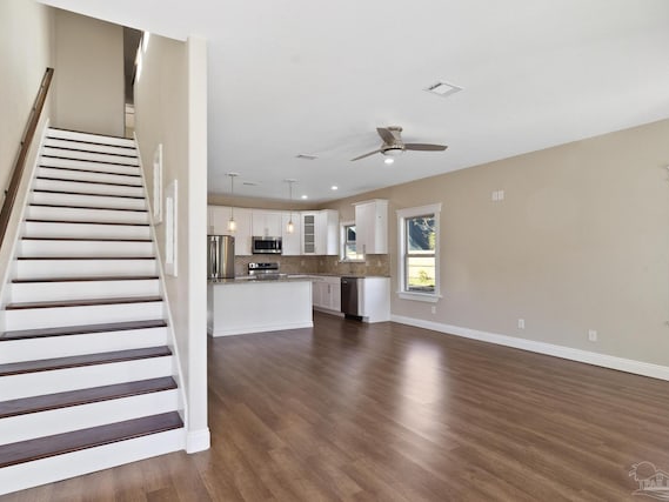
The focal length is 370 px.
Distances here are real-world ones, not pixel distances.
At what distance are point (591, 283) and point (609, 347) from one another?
0.73 meters

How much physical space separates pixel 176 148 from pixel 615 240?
4.65m

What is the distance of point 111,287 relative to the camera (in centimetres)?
321

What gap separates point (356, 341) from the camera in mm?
5586

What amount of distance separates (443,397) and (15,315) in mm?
3482

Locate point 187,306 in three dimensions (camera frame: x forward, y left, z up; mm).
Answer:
(2417, 971, -365)

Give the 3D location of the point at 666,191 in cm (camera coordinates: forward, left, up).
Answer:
(395, -337, 61)

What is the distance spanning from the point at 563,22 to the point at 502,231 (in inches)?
137

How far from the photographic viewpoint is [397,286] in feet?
23.7

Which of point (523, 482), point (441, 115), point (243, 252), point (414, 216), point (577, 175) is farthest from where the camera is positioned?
point (243, 252)

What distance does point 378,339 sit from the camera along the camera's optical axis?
578cm

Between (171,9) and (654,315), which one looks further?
(654,315)

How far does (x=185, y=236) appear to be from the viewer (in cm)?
249

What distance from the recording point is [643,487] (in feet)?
6.94

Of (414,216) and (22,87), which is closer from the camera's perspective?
(22,87)

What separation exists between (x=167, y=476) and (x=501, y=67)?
11.7ft

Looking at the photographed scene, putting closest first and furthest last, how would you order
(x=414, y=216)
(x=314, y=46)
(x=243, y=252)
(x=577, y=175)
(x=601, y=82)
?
1. (x=314, y=46)
2. (x=601, y=82)
3. (x=577, y=175)
4. (x=414, y=216)
5. (x=243, y=252)

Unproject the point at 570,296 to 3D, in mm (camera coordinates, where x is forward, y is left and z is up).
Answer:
(4705, -2890, -564)

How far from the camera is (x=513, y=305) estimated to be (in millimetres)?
5317

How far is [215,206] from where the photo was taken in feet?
26.5

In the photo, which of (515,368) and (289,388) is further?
(515,368)

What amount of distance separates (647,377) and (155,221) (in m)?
5.31

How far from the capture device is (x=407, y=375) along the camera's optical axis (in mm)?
3976
